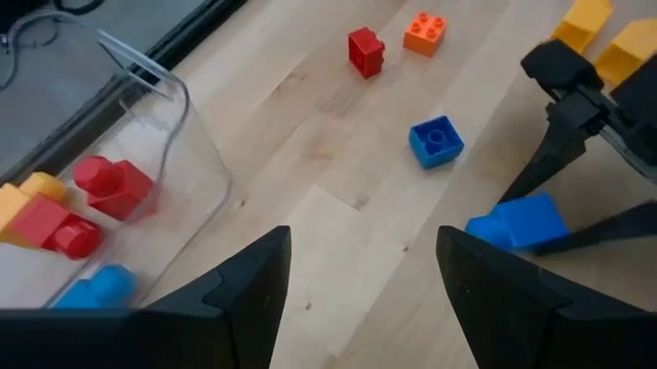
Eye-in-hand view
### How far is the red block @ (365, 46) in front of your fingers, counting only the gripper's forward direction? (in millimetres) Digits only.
227

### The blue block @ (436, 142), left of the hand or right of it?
right

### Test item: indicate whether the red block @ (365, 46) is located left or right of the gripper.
right

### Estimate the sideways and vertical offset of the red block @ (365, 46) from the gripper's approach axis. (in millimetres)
20 to the right and 73 up

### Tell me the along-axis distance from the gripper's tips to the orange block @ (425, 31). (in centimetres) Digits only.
25.2

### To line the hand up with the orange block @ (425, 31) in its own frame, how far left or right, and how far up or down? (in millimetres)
79 to the right and 88 up

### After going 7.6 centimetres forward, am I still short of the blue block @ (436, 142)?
Yes.

